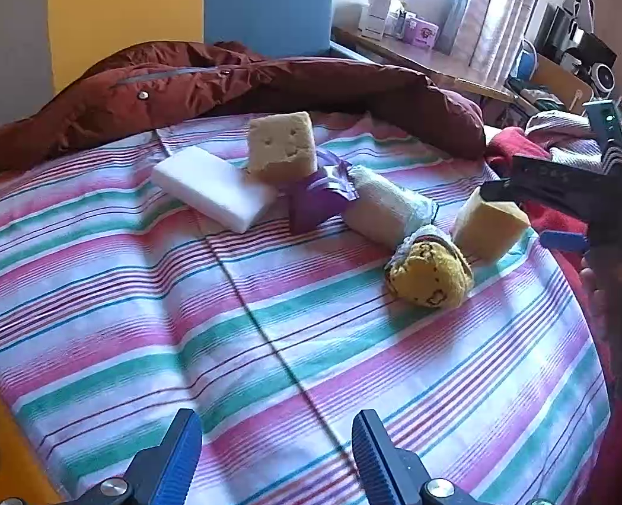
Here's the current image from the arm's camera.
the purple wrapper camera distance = 0.289 m
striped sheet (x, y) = [271, 344]
